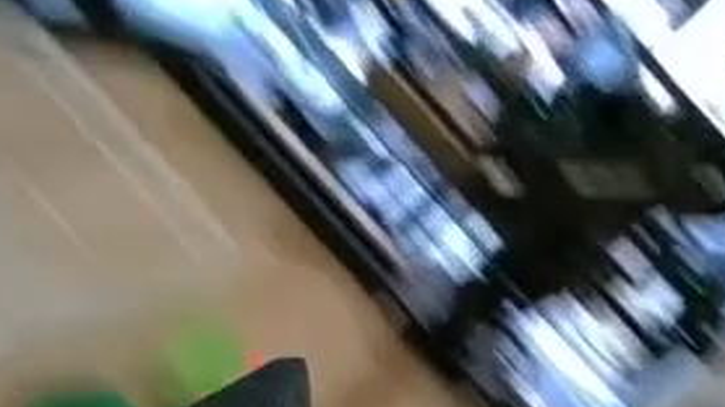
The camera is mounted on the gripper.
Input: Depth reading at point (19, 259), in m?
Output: 0.424
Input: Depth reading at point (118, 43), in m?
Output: 0.726
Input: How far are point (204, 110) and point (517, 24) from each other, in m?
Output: 3.567
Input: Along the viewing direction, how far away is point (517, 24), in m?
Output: 4.152
